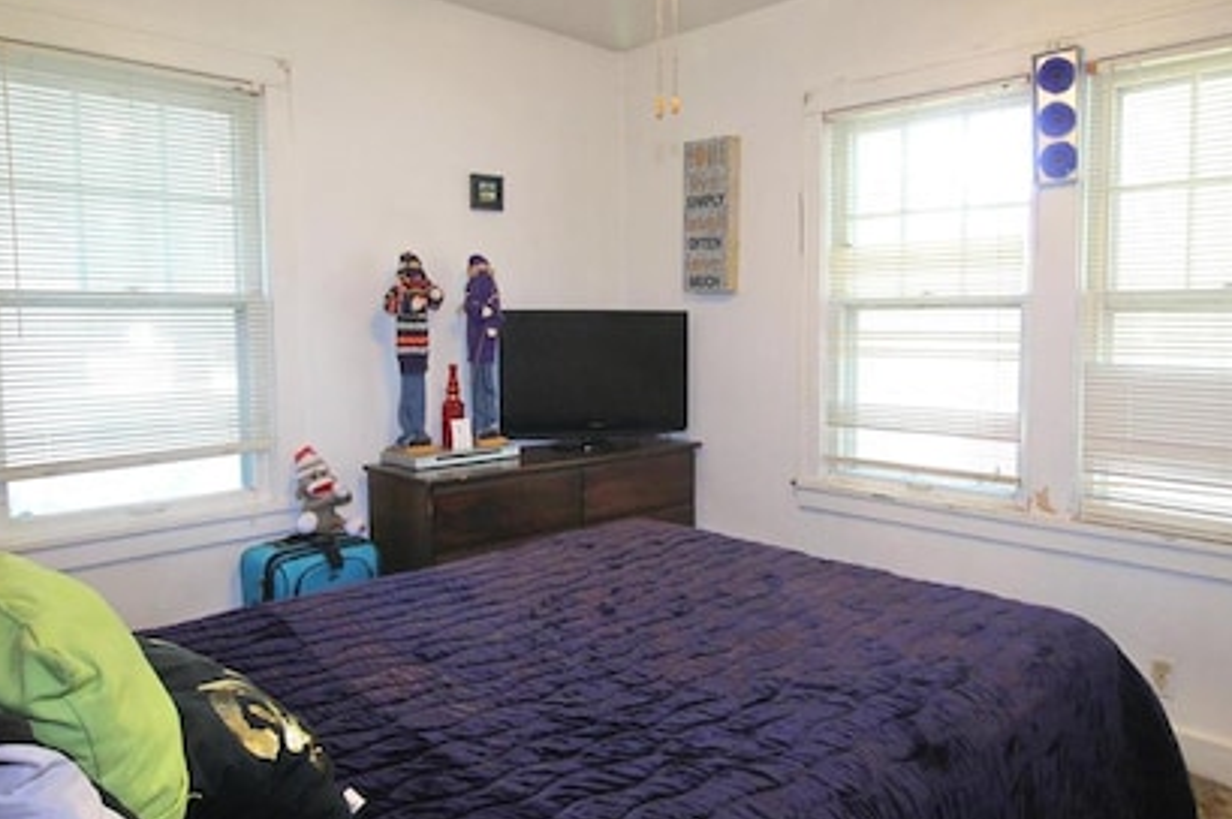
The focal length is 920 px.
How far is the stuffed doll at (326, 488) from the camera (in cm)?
328.9
